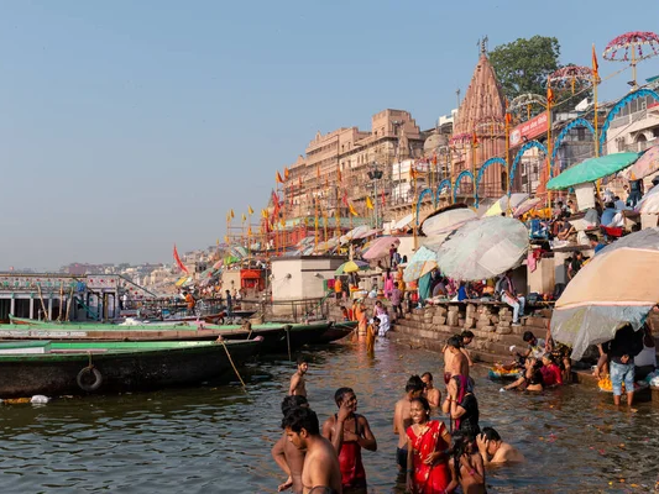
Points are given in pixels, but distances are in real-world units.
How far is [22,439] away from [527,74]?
64.3 metres

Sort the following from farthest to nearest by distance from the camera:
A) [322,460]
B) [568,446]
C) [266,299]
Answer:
1. [266,299]
2. [568,446]
3. [322,460]

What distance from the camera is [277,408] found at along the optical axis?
516 inches

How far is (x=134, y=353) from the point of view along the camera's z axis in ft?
47.8

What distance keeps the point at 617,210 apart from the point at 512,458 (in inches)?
474

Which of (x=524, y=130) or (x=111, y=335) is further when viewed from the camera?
(x=524, y=130)

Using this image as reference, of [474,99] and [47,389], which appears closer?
[47,389]

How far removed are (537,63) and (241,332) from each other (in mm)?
55547

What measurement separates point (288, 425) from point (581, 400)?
8.18 meters

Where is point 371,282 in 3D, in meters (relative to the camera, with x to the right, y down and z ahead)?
(2.04, 1.70, 33.12)

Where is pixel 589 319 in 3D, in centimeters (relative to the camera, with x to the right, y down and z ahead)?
(395, 110, 1035)

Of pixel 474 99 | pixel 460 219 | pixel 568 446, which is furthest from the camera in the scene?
pixel 474 99

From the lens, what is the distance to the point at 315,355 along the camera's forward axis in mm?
21906

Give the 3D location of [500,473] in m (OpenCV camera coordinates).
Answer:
(1.99, 2.65, 7.96)

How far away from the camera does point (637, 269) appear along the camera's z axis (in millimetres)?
10257

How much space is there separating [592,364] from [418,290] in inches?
506

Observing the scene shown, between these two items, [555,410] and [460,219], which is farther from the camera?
[460,219]

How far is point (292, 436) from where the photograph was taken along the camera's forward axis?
4.96 meters

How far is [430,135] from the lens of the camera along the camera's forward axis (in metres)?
75.8

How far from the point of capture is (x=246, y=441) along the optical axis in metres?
10.5

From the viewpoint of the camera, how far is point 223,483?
8454mm

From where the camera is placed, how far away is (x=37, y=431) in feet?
38.3

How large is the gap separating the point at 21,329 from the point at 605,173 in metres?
18.0
